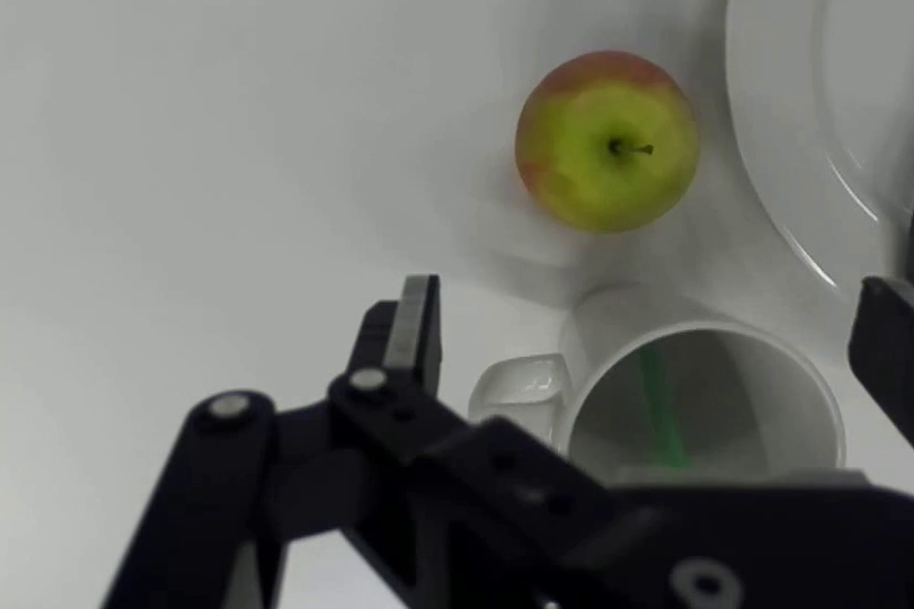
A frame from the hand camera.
Compute the depth of the plate in camera coordinates. Measure in millimeters. Roughly is fine.
327 millimeters
how wide is the apple, more than 30 millimeters?
yes
Estimate the camera's range to the white cup. Measure in millimeters. Roughly is fine.
283 millimeters
